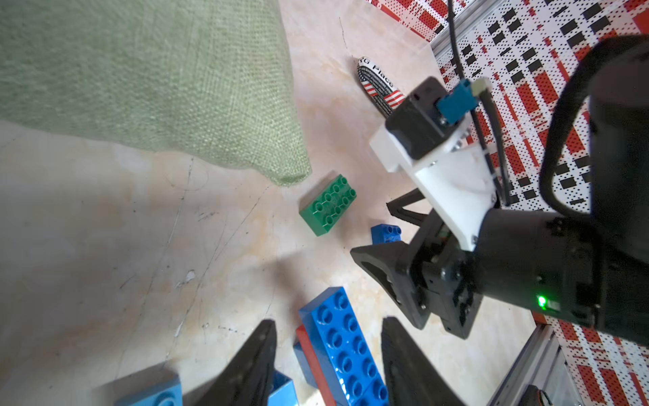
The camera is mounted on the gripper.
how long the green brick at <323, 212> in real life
0.064 m
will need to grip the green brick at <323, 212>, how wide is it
0.030 m
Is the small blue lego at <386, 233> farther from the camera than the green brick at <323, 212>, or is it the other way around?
the small blue lego
